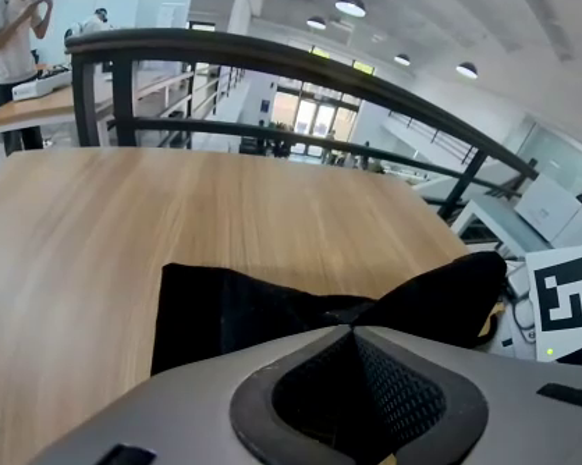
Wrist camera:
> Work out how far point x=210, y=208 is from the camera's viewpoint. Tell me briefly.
About 346 millimetres.
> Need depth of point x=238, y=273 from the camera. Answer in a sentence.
The depth is 253 millimetres.
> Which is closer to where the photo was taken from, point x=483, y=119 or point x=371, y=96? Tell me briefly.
Point x=371, y=96, I think.
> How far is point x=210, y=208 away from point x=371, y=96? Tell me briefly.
Just about 526 millimetres.
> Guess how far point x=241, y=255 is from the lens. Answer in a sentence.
It's about 287 millimetres away.
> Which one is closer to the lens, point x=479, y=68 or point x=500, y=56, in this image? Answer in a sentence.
Pretty sure it's point x=500, y=56.
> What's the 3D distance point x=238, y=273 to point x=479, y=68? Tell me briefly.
Just about 6993 millimetres.
